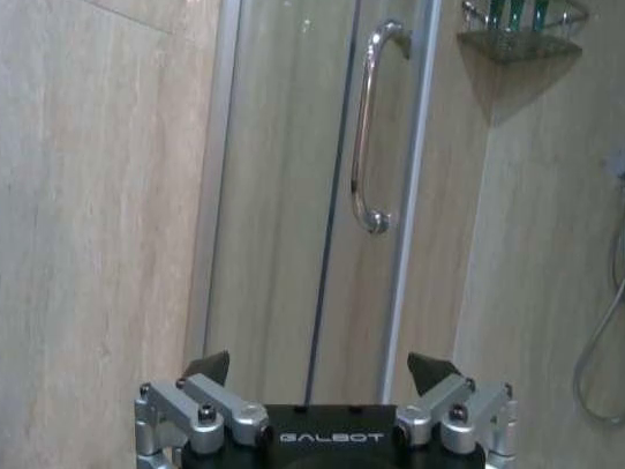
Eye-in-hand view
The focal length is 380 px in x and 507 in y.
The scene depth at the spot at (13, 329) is 56.7 cm.
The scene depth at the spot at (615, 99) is 88.1 cm.
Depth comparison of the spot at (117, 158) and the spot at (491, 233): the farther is the spot at (491, 233).
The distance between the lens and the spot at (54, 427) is 61.6 cm.
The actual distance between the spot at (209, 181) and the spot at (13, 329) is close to 35.5 cm.
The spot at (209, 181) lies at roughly 68.4 cm from the camera.
